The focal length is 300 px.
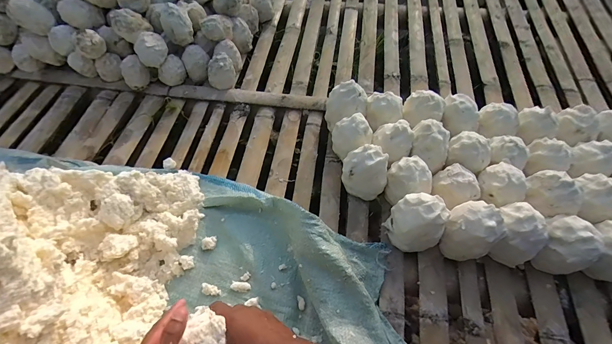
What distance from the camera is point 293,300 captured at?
517 mm

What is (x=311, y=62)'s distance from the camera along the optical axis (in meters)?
0.83

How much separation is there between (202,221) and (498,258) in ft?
1.81

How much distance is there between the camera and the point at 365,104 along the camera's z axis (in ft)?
2.11

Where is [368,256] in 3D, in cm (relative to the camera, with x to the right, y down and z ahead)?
(11.3, 15.3, 54.3)

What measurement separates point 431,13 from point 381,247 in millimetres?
810

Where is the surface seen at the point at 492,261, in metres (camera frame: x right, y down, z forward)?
(0.340, 0.163, 0.543)

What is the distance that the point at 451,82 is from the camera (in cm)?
79.2

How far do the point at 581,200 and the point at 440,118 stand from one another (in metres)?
0.27

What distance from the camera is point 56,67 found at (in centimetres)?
78.4

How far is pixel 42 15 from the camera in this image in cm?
69.4

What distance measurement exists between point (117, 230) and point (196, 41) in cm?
51.5

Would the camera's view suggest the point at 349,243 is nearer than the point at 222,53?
Yes

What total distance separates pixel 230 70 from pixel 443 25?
0.67 metres

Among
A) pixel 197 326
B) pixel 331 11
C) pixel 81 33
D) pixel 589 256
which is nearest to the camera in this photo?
pixel 197 326

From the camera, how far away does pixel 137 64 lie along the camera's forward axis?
2.343 feet

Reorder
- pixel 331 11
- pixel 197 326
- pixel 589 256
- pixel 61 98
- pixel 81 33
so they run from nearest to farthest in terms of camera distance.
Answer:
pixel 197 326 → pixel 589 256 → pixel 81 33 → pixel 61 98 → pixel 331 11

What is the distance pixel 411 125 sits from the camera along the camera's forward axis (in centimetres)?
64.2

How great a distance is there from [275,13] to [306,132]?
0.48 metres

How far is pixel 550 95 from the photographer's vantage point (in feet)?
2.50

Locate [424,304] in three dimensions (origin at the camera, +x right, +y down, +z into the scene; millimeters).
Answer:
(202, 227, 511)

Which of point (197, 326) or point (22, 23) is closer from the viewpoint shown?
point (197, 326)

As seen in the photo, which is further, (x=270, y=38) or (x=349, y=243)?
(x=270, y=38)
